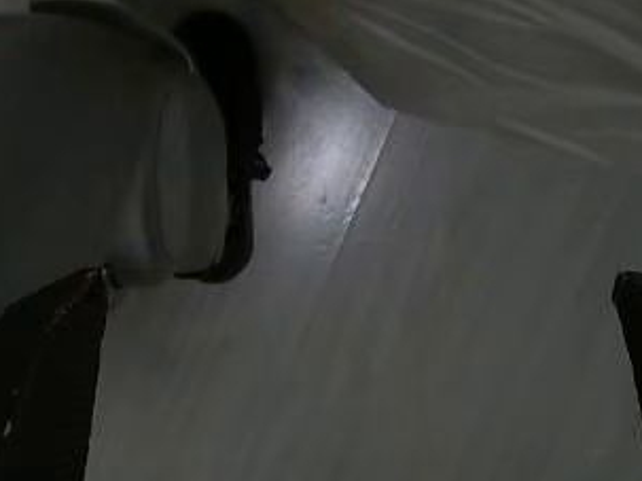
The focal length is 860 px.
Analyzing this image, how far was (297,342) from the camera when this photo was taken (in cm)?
63.0

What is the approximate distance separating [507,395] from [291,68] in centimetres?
28.4

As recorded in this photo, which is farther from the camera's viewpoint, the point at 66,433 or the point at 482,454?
the point at 482,454

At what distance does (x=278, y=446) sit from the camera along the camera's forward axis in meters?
0.65

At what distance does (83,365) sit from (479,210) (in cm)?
53.0

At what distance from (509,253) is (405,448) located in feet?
0.54

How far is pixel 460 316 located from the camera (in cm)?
62.9

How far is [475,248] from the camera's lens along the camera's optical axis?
617 millimetres

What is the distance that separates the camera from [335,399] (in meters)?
0.64

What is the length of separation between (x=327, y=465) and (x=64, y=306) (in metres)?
0.58

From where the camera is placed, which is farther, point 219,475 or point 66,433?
point 219,475

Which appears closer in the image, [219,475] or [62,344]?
[62,344]

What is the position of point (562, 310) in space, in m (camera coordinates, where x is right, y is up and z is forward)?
(0.173, -0.050, 0.629)

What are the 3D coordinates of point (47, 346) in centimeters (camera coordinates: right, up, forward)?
(-2.8, -1.1, 8.8)

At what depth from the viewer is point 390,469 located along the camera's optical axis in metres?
0.65

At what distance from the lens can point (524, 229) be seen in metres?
0.61

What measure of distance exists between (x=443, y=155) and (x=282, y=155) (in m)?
0.11

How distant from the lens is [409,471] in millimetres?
651

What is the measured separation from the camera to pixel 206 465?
64.7 centimetres

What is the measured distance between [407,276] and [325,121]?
0.13 meters

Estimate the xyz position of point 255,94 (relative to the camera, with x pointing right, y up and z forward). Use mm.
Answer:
(-47, 103, 603)
